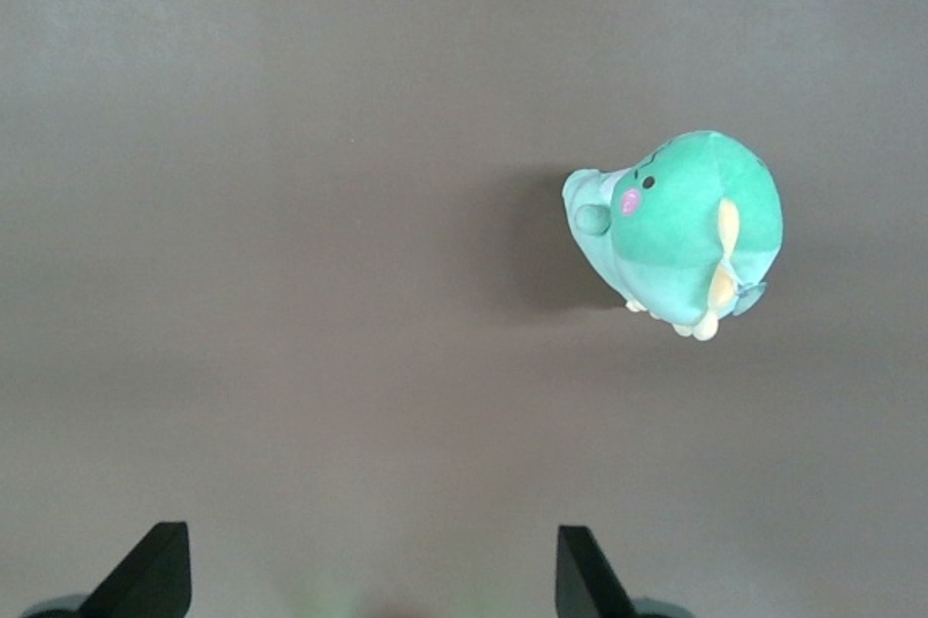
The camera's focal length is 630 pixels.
Approach-axis distance from fingertips to the dino seen at (683, 226), please.
=> 0.224 m.
I'm trying to aim at the dino seen at (683, 226) — tell me the sideways and up/down shift.
=> 0.173 m to the right, 0.087 m up.
